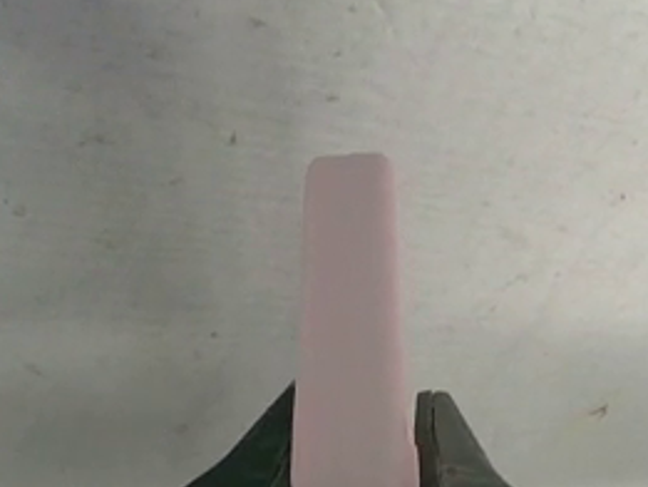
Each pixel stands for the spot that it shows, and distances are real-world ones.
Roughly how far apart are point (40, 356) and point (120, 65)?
0.238 feet

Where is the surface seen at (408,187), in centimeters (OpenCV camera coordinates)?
(1.8, -1.2, 21.1)

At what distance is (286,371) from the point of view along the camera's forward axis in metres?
0.242

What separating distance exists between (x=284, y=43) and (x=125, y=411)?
10.2cm

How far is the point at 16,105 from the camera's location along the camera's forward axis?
0.165 m

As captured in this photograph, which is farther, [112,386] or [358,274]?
[112,386]

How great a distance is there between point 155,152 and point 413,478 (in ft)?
0.317

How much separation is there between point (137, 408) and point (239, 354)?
1.07 inches

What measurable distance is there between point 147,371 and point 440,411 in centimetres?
11.6

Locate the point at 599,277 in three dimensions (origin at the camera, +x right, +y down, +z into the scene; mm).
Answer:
(76, 9, 262)

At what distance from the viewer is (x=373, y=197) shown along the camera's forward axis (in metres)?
0.126

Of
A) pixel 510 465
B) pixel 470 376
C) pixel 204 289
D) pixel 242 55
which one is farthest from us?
pixel 510 465

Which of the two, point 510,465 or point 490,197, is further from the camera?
point 510,465

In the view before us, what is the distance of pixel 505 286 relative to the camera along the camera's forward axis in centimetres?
24.9

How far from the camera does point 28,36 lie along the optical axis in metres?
0.157

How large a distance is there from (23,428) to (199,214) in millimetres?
69

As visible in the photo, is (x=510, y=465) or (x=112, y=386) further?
(x=510, y=465)

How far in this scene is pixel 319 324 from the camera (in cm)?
11.5

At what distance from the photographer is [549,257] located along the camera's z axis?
0.247 meters

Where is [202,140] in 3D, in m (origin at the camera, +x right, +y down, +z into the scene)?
(-0.022, -0.019, 0.183)

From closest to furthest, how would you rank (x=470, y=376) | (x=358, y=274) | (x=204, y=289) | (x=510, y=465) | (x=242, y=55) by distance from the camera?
1. (x=358, y=274)
2. (x=242, y=55)
3. (x=204, y=289)
4. (x=470, y=376)
5. (x=510, y=465)

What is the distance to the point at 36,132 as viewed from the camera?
170mm

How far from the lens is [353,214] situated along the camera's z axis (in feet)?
0.407
